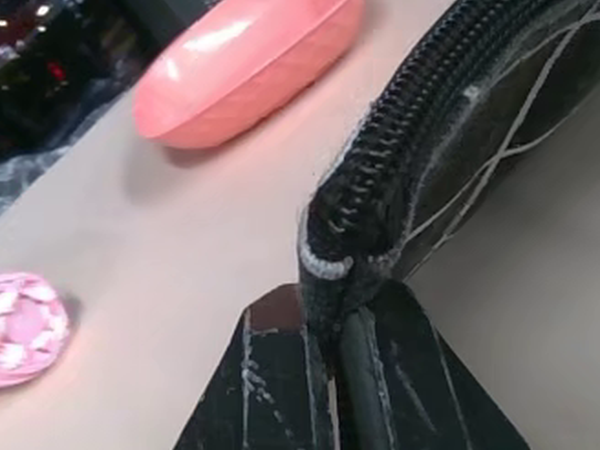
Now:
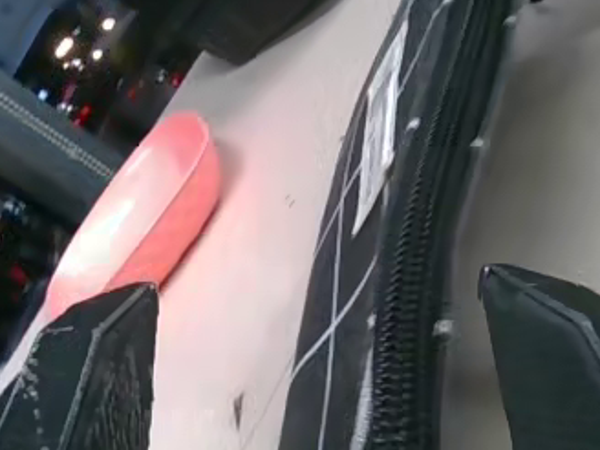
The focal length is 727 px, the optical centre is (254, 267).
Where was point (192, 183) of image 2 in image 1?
[334, 21]
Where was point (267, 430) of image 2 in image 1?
hidden
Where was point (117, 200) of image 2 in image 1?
[232, 17]
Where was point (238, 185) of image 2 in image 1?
[374, 36]
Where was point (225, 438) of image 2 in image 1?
hidden
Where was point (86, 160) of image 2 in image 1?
out of view
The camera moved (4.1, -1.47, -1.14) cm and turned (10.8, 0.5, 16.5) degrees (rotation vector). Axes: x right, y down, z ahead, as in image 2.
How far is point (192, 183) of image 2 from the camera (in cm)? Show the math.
Same point in image 1: (334, 21)
Lens distortion: small
With the camera's turn undone = (334, 21) rotated by (-10.8, -0.5, -16.5) degrees = (273, 154)
Disparity in x = 273 - 192 = 81 px
Pixels from centre = 273 - 254 = 19 px
Depth = (focal length * move right - pixels from centre * move ahead) / disparity = (727 * 4.1 - 19 * (-1.14)) / 81 = (2980.7 - (-21.66)) / 81 = 3002.36 / 81 = 37.1 cm
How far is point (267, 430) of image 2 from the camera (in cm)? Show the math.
Same point in image 1: hidden, so can't triangulate
Depth ≈ 23.0 cm
